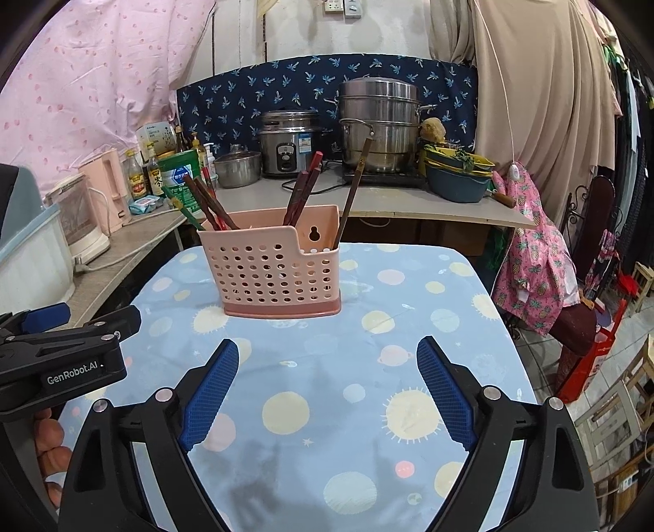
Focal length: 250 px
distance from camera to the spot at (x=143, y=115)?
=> 0.723 meters.
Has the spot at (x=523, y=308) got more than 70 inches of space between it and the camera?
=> No.
